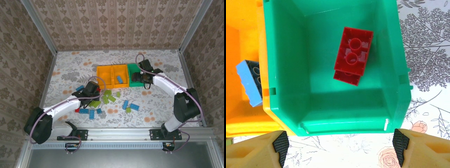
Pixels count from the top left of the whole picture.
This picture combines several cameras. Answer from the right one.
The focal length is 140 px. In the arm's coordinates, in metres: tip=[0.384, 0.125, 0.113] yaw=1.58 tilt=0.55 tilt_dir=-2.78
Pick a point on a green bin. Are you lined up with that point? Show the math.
Green bin: at (289, 70)
Spot straight below the gripper: (350, 120)
Gap right in the image ≈ -0.062 m
Gap up in the image ≈ 0.055 m
Image right, in the arm's axes = (cos(yaw), sin(yaw)) = (cos(1.58), sin(1.58)) = (-0.009, 1.000)
Image up, in the arm's axes = (-sin(yaw), cos(yaw)) = (-1.000, -0.009)
Move = gap right × image right + gap up × image up = -0.062 × (-0.009, 1.000) + 0.055 × (-1.000, -0.009) = (-0.054, -0.062) m
Target = tip + move = (0.384, 0.125) + (-0.054, -0.062) = (0.330, 0.063) m
Distance to move = √((-0.054)² + (-0.062)²) = 0.082 m
Lined up (within 0.02 m)? 0.082 ≥ 0.02, so no
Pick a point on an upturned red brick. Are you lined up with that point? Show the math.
Upturned red brick: at (352, 52)
Spot straight below the gripper: (350, 120)
Gap right in the image ≈ 0.005 m
Gap up in the image ≈ 0.071 m
Image right, in the arm's axes = (cos(yaw), sin(yaw)) = (cos(1.58), sin(1.58)) = (-0.009, 1.000)
Image up, in the arm's axes = (-sin(yaw), cos(yaw)) = (-1.000, -0.009)
Move = gap right × image right + gap up × image up = 0.005 × (-0.009, 1.000) + 0.071 × (-1.000, -0.009) = (-0.071, 0.004) m
Target = tip + move = (0.384, 0.125) + (-0.071, 0.004) = (0.313, 0.129) m
Distance to move = √((-0.071)² + 0.004²) = 0.071 m
Lined up (within 0.02 m)? 0.071 ≥ 0.02, so no
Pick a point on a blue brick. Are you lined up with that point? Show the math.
Blue brick: at (248, 82)
Spot straight below the gripper: (350, 120)
Gap right in the image ≈ -0.139 m
Gap up in the image ≈ 0.046 m
Image right, in the arm's axes = (cos(yaw), sin(yaw)) = (cos(1.58), sin(1.58)) = (-0.009, 1.000)
Image up, in the arm's axes = (-sin(yaw), cos(yaw)) = (-1.000, -0.009)
Move = gap right × image right + gap up × image up = -0.139 × (-0.009, 1.000) + 0.046 × (-1.000, -0.009) = (-0.045, -0.139) m
Target = tip + move = (0.384, 0.125) + (-0.045, -0.139) = (0.339, -0.014) m
Distance to move = √((-0.045)² + (-0.139)²) = 0.146 m
Lined up (within 0.02 m)? 0.146 ≥ 0.02, so no
